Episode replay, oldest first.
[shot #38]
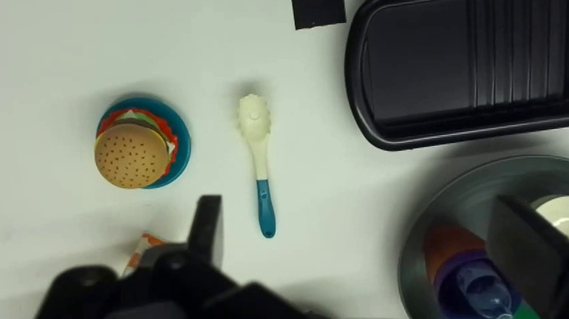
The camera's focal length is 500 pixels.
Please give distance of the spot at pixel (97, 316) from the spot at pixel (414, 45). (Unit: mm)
~448 mm
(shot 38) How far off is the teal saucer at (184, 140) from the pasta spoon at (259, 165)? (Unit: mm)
~82 mm
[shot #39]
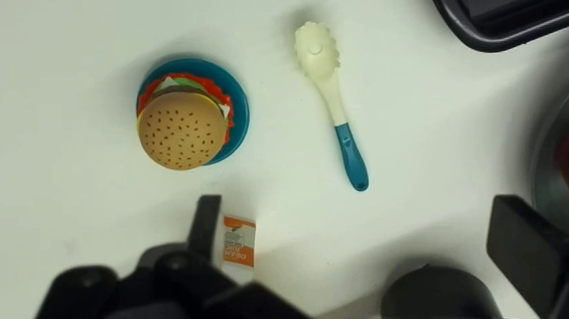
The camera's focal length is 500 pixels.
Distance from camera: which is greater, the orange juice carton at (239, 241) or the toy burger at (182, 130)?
The orange juice carton
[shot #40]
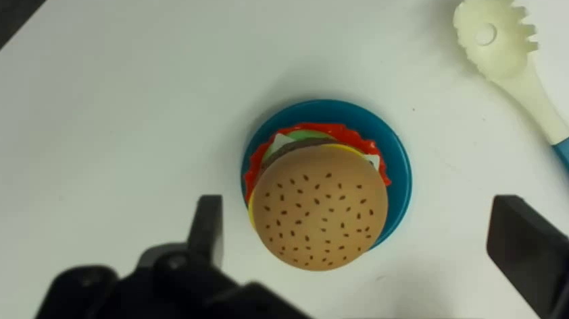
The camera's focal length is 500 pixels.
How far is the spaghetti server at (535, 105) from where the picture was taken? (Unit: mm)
~272 mm
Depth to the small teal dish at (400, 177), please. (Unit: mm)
~287 mm
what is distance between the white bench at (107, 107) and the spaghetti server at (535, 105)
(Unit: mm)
~248 mm
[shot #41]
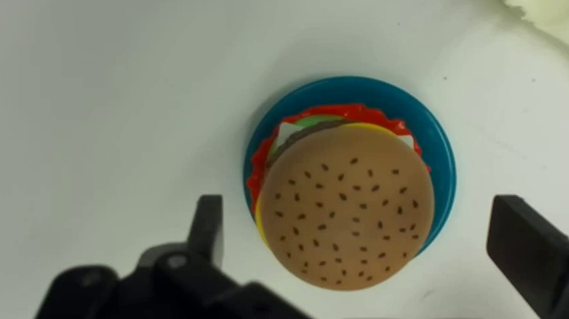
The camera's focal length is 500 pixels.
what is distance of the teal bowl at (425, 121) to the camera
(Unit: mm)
~227 mm
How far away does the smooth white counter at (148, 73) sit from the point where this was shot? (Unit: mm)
~247 mm
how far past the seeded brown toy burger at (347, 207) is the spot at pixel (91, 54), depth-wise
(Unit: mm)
~63 mm
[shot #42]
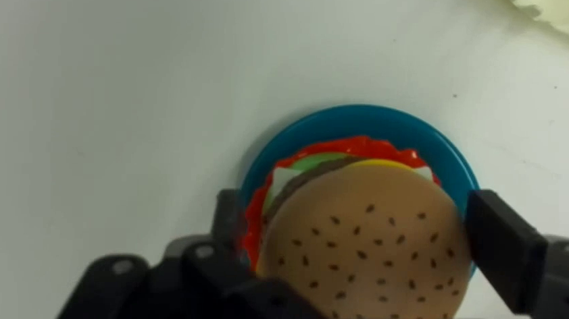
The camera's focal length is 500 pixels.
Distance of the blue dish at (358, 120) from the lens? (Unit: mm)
~198 mm
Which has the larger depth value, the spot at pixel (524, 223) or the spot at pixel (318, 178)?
The spot at pixel (318, 178)
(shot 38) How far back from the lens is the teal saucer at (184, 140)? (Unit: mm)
~505 mm
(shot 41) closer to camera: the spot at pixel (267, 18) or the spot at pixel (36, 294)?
The spot at pixel (267, 18)
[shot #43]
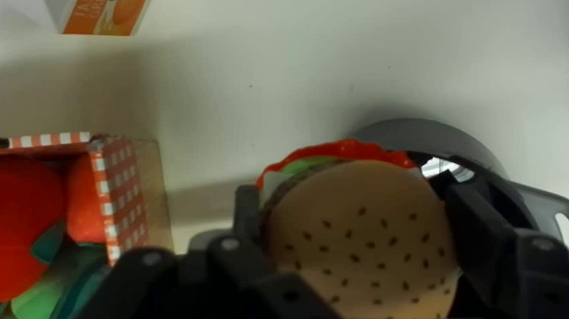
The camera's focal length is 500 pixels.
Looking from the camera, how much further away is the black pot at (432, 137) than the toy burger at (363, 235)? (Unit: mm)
~98 mm
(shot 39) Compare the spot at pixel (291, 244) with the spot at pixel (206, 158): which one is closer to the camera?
The spot at pixel (206, 158)
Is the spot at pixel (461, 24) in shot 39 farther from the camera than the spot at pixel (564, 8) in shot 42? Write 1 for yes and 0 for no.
1
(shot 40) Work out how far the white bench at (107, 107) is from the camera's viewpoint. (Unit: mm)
~306 mm
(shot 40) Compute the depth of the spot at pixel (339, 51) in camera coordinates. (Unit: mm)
~284 mm
